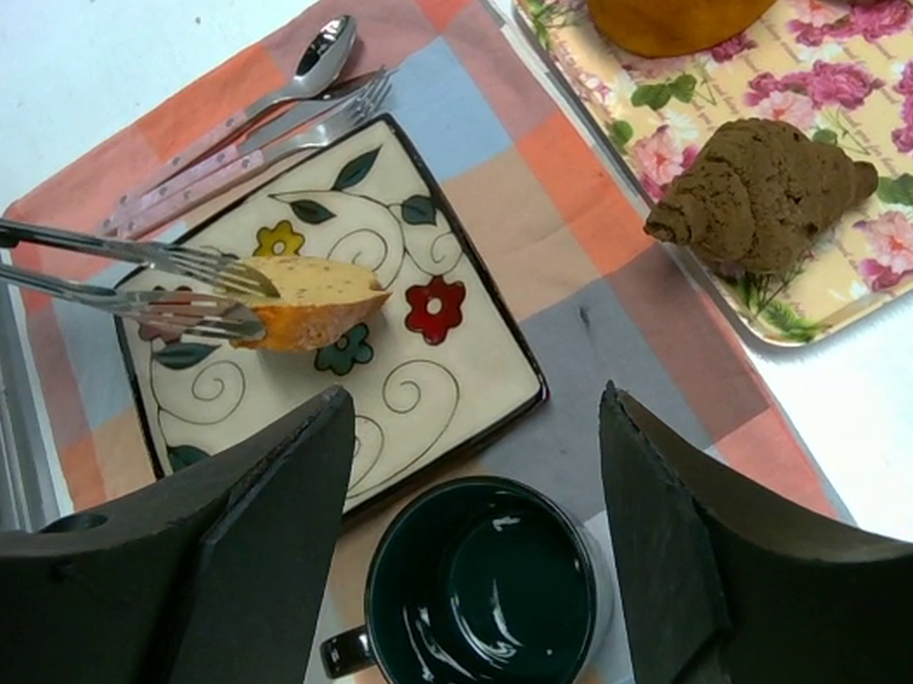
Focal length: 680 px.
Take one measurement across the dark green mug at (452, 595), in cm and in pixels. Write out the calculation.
Real span: about 8.7 cm
Opposite edges: (376, 552), (583, 668)
Span in pixels = sqrt((583 - 376)^2 + (668 - 552)^2) = 237 px
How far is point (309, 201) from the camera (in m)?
0.41
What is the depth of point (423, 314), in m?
0.37
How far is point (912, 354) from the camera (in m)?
0.31
